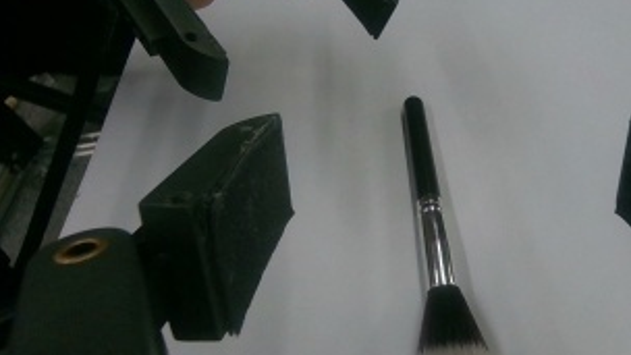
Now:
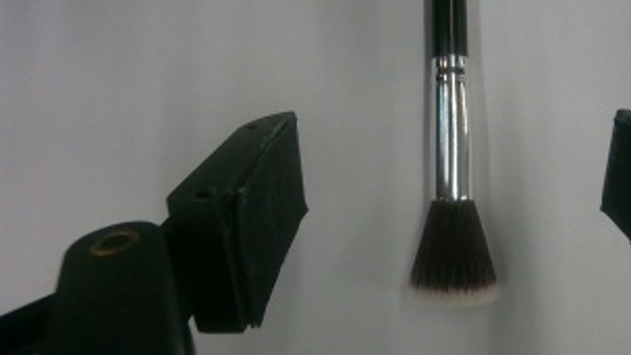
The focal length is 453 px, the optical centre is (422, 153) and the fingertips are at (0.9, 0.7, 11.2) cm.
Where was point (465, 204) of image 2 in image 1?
[453, 287]
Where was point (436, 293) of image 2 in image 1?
[437, 348]
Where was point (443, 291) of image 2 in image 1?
[443, 347]
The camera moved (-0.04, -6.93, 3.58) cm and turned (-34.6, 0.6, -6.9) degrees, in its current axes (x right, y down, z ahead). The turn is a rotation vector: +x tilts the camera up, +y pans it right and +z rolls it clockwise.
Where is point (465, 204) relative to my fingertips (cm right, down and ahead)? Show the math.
Same point in image 1: (453, 287)
Lens distortion: small
Without the rotation = (453, 287) rotated by (34.6, -0.6, 6.9) degrees = (449, 8)
Parallax in y = 8 - 204 = -196 px
Pixels from centre = 8 - 153 = -145 px
Depth = (focal length * move down - pixels from centre * move ahead) / parallax = (453 * (-6.93) - (-145) * 3.58) / (-196) = (-3139.29 - (-519.1)) / (-196) = -2620.19 / (-196) = 13.4 cm
Right of the camera = (x - centre x) * depth / focal length = (465 - 422) * 13.4 / 453 = 1.3 cm
Down from the camera = (y - centre y) * depth / focal length = (204 - 153) * 13.4 / 453 = 1.5 cm
From the fingertips = (right, down, depth) - fingertips = (1.3, 1.5, 13.4) - (0.9, 0.7, 11.2) = (0.4, 0.8, 2.2) cm
If I closed now, would that point be between the fingertips? no
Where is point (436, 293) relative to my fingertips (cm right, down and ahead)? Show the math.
Same point in image 1: (437, 348)
Lens distortion: small
Without the rotation = (437, 348) rotated by (34.6, -0.6, 6.9) degrees = (426, 63)
Parallax in y = 63 - 293 = -230 px
Pixels from centre = 63 - 153 = -90 px
Depth = (focal length * move down - pixels from centre * move ahead) / parallax = (453 * (-6.93) - (-90) * 3.58) / (-230) = (-3139.29 - (-322.2)) / (-230) = -2817.09 / (-230) = 12.2 cm
Right of the camera = (x - centre x) * depth / focal length = (436 - 422) * 12.2 / 453 = 0.4 cm
Down from the camera = (y - centre y) * depth / focal length = (293 - 153) * 12.2 / 453 = 3.8 cm
From the fingertips = (right, down, depth) - fingertips = (0.4, 3.8, 12.2) - (0.9, 0.7, 11.2) = (-0.5, 3.1, 1.0) cm
If I closed now, would that point be between the fingertips? no
